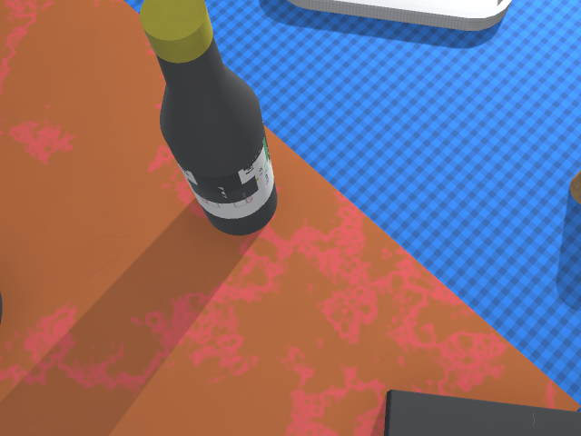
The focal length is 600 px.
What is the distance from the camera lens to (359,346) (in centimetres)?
44.2

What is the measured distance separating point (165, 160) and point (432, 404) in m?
0.28

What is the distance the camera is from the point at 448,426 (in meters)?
0.39

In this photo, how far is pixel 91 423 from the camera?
1.424 ft

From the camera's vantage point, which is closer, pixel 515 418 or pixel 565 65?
pixel 515 418

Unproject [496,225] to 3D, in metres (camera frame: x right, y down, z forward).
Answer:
(0.160, 0.006, 0.470)

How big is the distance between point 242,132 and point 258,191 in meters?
0.08

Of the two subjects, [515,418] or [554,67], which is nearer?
[515,418]

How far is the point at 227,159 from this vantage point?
0.35m

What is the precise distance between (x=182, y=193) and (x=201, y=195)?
0.284 ft

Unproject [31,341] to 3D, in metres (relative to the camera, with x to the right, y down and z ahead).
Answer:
(-0.196, 0.094, 0.456)

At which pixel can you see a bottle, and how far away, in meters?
(211, 119), 0.323 meters

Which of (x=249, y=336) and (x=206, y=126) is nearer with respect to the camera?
(x=206, y=126)

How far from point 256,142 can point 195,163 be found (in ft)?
0.13

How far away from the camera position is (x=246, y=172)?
1.232 ft

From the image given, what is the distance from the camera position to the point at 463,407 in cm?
39.4

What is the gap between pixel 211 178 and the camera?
369 millimetres

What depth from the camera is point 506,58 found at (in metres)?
0.52
